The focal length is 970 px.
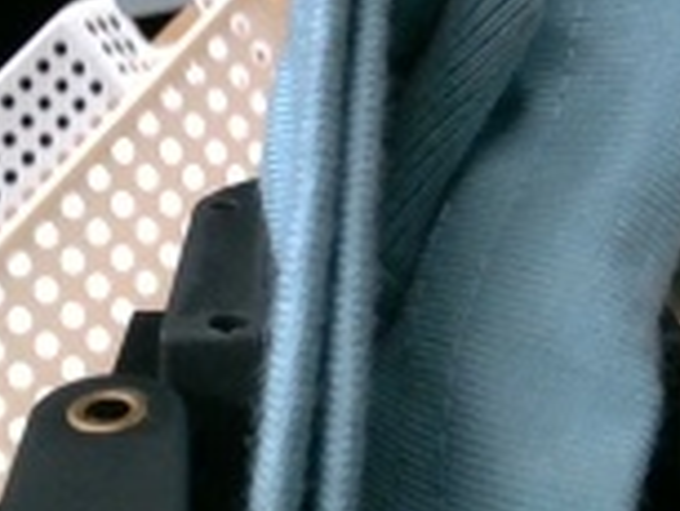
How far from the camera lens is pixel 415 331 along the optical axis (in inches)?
3.16

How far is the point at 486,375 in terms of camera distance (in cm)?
7.6

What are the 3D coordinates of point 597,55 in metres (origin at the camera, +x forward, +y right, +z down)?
(0.079, 0.021, -0.016)

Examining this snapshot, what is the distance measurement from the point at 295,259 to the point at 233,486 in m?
0.023

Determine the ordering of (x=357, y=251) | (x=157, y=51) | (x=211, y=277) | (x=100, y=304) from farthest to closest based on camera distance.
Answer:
(x=157, y=51) > (x=100, y=304) > (x=211, y=277) > (x=357, y=251)

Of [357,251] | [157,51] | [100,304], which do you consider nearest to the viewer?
[357,251]

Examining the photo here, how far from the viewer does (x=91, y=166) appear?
36.4 centimetres

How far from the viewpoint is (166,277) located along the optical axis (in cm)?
39.6

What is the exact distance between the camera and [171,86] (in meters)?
0.379

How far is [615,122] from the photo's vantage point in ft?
0.251

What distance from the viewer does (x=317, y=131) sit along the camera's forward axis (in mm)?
66

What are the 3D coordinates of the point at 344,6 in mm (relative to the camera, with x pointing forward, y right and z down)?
(67, 0, -17)

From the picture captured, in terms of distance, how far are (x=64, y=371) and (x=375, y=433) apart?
0.316 meters

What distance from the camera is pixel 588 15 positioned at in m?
0.081

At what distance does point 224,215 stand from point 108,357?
0.976ft

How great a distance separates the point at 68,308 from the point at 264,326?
0.309 metres

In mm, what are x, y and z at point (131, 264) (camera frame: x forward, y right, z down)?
(385, -84, 3)

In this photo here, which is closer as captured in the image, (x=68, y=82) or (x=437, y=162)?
(x=437, y=162)

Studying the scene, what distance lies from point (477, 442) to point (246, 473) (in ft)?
0.060

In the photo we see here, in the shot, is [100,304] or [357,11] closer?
[357,11]

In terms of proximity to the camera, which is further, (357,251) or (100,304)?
(100,304)

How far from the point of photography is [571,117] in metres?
0.079
